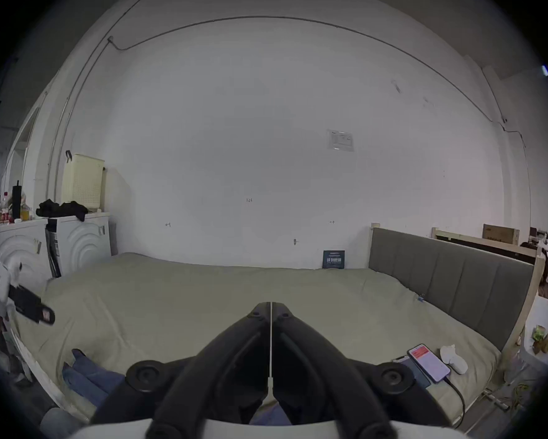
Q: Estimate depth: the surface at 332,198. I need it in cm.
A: 128.4cm
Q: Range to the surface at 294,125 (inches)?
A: 48.8in
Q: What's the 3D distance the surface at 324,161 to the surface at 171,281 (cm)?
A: 130.3cm
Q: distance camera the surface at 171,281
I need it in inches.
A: 32.9in
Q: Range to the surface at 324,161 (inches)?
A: 49.8in
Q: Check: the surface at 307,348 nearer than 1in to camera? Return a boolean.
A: False
